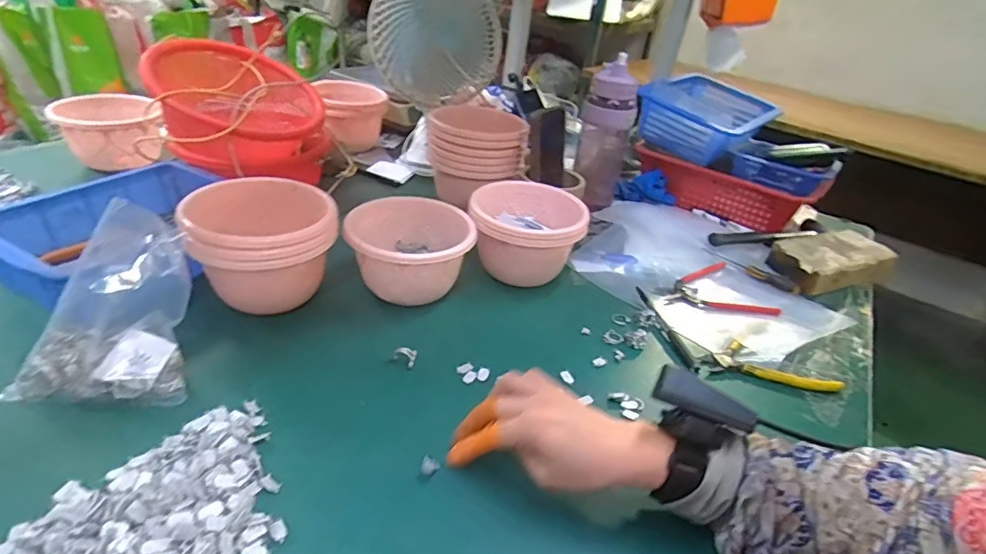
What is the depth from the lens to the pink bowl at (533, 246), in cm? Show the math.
Edges: (468, 214), (590, 214)
Real span across the view ~ 16.2 cm
Span in pixels = 590 - 468 = 122 px
Focal length ~ 510 px
Distance from the camera = focal length * real span / span in pixels = 510 * 16.2 / 122 = 67.7 cm
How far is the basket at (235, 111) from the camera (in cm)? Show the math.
Edges: (140, 79), (325, 116)
Real span across the view ~ 27.1 cm
Span in pixels = sqrt((325 - 140)**2 + (116 - 79)**2) = 189 px
Distance from the camera = focal length * real span / span in pixels = 510 * 27.1 / 189 = 73.1 cm
